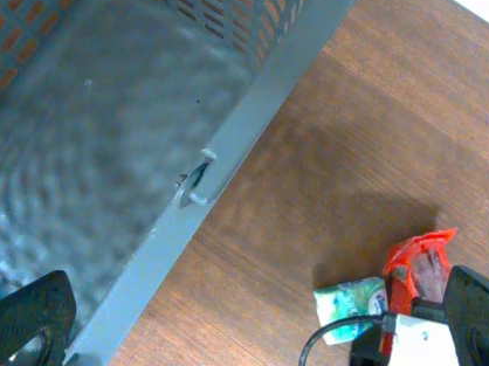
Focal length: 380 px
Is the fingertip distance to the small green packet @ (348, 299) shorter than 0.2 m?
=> No.
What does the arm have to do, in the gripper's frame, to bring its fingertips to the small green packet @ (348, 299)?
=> 0.091 m right; 0.241 m down; 0.223 m forward.
